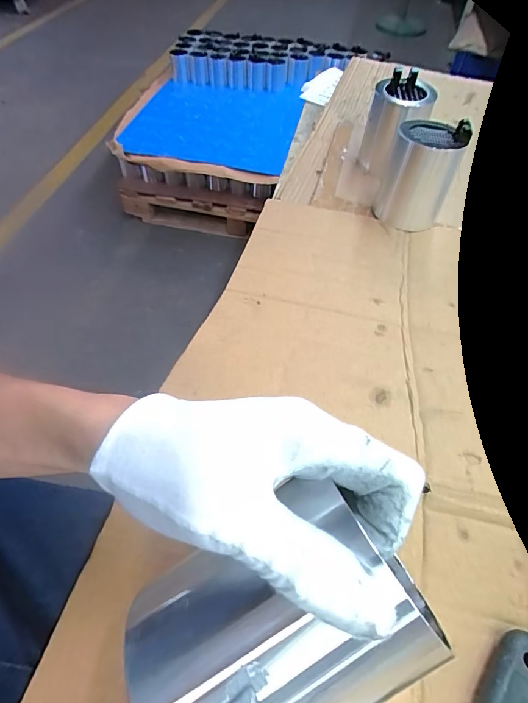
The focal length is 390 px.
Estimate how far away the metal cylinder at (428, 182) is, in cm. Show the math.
Endpoints: (438, 121), (401, 231)
True size ≈ 15.4 cm
Size in pixels = √((438 − 401)² + (231 − 121)²) = 116 px
Distance = focal length × true size ÷ size in pixels = 390 × 15.4 ÷ 116 = 51.8 cm
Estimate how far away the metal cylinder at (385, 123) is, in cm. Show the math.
Endpoints: (427, 83), (358, 164)
True size ≈ 16.0 cm
Size in pixels = √((427 − 358)² + (164 − 83)²) = 106 px
Distance = focal length × true size ÷ size in pixels = 390 × 16.0 ÷ 106 = 58.9 cm
